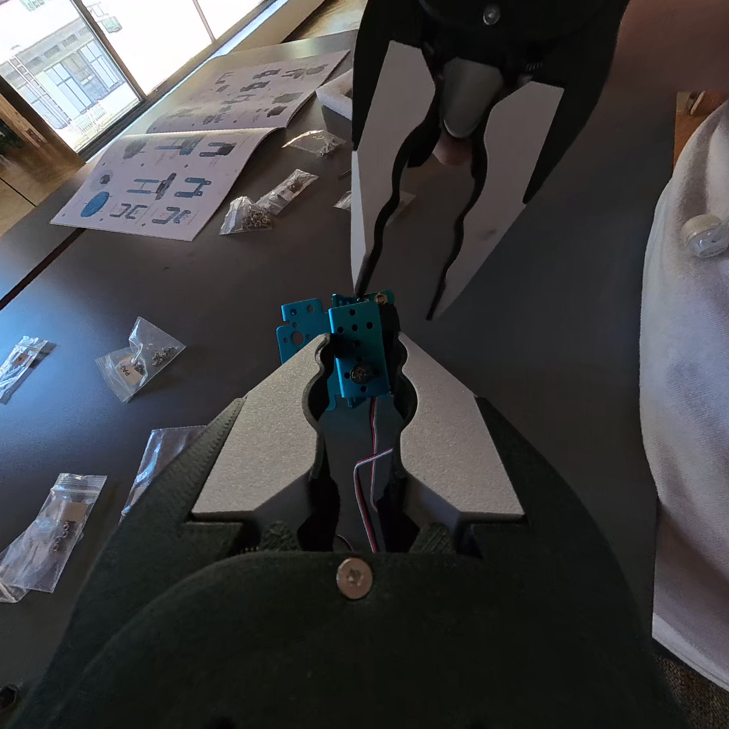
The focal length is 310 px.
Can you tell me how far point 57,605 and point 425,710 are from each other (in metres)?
0.24

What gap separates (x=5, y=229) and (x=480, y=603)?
14.189ft

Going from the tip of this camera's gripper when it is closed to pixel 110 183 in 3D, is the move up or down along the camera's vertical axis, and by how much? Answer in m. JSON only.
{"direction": "up", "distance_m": 0.234}

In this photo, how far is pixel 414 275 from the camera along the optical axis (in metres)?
0.23

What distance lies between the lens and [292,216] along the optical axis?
0.30 meters

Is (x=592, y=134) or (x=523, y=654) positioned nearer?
(x=523, y=654)

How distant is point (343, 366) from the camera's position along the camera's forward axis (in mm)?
143

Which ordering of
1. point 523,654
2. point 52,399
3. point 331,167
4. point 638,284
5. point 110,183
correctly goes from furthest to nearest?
point 110,183
point 331,167
point 52,399
point 638,284
point 523,654

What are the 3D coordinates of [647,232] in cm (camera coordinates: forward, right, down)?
(19.6, 18.1, -8.4)

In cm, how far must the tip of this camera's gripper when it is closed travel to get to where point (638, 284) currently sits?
16.8

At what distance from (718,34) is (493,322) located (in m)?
0.24

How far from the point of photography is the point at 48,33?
242.1 centimetres

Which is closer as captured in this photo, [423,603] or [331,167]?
[423,603]

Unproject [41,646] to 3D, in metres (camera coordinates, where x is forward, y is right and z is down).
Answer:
(0.160, -0.169, 0.148)

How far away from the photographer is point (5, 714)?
0.15 m

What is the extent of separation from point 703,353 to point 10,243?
0.70 metres

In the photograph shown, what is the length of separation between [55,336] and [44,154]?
459.3 cm

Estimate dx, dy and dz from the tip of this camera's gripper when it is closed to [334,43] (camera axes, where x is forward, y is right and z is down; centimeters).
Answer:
(34.5, -4.8, -50.8)

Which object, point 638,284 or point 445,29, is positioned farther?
point 638,284

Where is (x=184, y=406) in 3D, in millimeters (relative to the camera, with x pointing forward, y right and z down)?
(216, -127, 30)

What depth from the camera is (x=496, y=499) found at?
6.6 centimetres

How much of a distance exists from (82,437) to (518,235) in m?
0.35

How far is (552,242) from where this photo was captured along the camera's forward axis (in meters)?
0.21

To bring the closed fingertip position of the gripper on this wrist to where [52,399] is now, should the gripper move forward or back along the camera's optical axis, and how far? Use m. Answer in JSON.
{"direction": "forward", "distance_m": 0.098}

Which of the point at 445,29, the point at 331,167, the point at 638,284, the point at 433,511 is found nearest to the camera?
the point at 433,511

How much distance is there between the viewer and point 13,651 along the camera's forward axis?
162 millimetres

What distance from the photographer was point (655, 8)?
20.8cm
